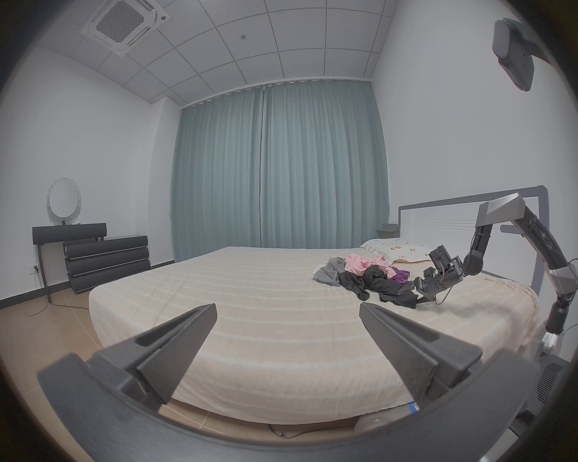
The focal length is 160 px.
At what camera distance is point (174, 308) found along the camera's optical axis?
0.435 meters

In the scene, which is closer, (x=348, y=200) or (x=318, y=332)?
(x=318, y=332)

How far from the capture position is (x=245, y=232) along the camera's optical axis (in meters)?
2.082

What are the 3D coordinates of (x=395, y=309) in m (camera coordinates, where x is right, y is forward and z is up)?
(0.354, 0.421, -0.261)

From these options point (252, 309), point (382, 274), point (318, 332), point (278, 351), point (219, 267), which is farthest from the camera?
point (219, 267)

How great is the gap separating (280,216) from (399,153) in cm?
162.5

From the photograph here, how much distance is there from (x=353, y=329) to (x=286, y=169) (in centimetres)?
192.7

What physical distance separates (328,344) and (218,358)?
26.1 cm

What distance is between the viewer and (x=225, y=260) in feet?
3.729

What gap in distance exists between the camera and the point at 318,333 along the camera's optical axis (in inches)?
14.56

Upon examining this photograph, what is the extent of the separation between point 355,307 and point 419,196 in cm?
131.7

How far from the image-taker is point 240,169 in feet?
6.675

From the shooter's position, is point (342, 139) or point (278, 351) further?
point (342, 139)

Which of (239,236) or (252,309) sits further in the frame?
(239,236)

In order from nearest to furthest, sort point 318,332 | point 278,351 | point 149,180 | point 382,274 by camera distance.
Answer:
point 278,351
point 318,332
point 382,274
point 149,180

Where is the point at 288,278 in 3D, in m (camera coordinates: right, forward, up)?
(-0.001, 0.781, -0.245)

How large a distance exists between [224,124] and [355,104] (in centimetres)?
198.8

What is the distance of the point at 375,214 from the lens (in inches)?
73.04

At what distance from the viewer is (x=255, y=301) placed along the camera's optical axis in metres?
0.543

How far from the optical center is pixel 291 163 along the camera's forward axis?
6.356ft

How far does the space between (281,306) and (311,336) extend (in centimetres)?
17.8

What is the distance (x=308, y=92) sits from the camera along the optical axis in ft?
6.003

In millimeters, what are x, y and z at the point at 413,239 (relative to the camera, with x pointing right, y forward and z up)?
(1177, 1224, -81)
